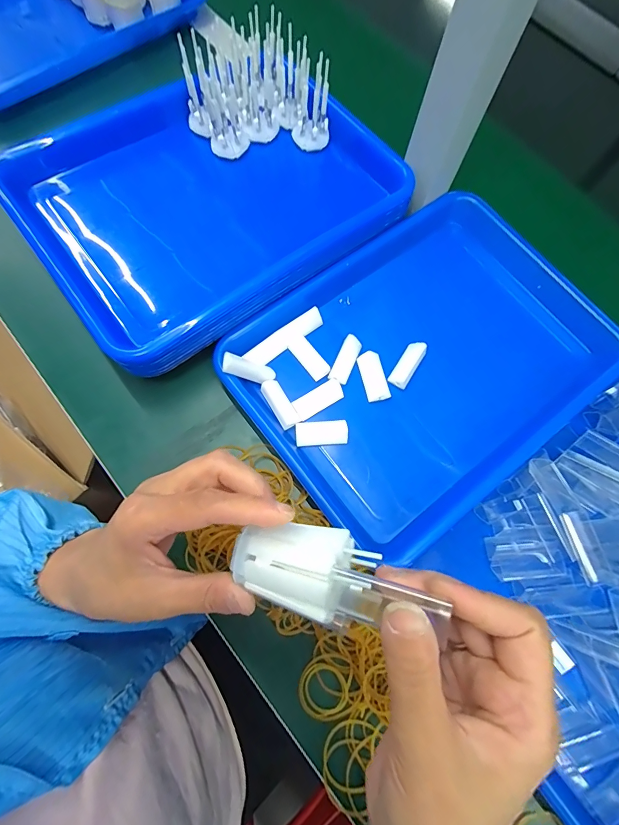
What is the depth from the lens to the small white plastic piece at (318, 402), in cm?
35.0
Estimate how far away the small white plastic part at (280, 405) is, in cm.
34.2
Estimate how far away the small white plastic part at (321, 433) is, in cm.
34.1
